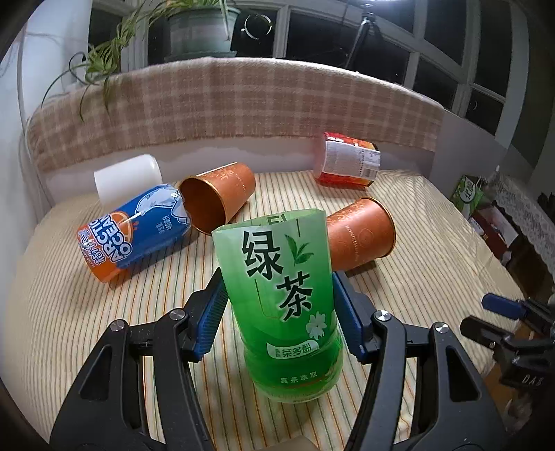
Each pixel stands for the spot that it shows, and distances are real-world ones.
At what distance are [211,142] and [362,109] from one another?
0.905 ft

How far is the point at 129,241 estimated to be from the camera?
0.542 ft

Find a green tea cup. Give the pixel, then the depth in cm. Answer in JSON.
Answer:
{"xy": [282, 305], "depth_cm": 8.8}

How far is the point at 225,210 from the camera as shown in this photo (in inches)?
8.30

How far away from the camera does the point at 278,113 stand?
1.023ft

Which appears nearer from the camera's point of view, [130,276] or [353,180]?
[130,276]

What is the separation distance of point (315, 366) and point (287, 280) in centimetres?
5.3

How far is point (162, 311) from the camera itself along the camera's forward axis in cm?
16.3

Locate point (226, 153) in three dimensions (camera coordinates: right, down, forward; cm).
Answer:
(-8.8, -11.1, 34.2)

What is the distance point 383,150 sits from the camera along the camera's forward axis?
0.408 m

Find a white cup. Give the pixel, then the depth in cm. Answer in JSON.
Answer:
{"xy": [128, 178], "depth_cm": 22.4}

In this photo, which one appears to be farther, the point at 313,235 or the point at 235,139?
the point at 235,139

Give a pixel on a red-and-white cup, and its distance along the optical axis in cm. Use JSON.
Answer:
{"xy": [346, 161], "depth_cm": 30.3}

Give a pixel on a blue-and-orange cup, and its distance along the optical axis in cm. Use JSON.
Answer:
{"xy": [135, 231], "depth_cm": 16.9}

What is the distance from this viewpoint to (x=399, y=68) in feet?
3.129

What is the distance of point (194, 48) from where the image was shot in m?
0.272

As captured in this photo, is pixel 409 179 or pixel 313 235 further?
pixel 409 179

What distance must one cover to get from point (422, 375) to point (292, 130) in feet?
1.171

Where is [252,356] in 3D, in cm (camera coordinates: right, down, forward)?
(-1.4, 7.3, 9.6)

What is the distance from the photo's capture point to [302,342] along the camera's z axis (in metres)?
0.089

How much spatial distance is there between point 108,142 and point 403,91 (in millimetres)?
554
